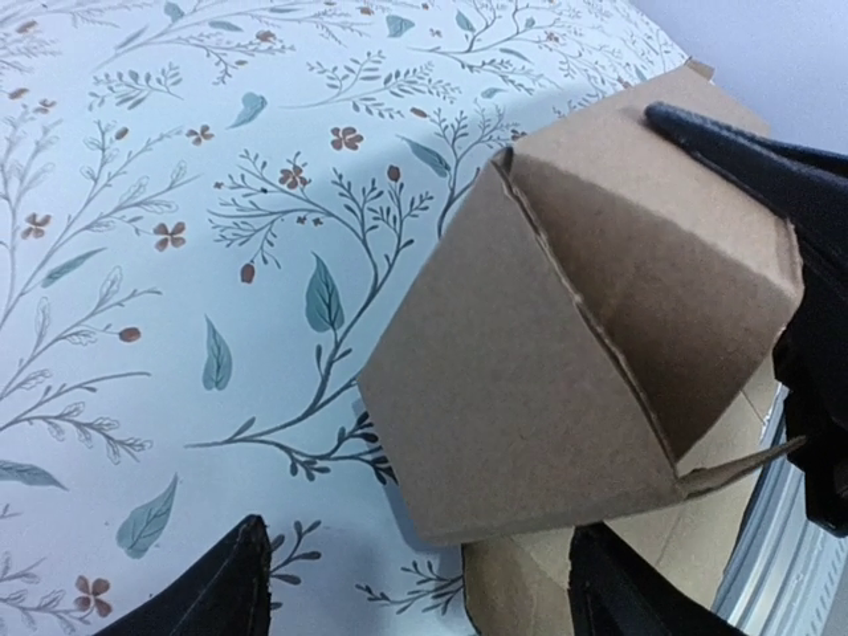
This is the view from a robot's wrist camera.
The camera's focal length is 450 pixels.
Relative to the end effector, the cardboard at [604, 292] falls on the right.
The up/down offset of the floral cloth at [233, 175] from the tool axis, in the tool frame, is 6.6 centimetres up.
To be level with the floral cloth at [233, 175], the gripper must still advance 12.0 centimetres.
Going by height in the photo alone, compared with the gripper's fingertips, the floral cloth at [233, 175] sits higher.
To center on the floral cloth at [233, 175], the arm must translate left.
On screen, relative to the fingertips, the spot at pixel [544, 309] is higher.
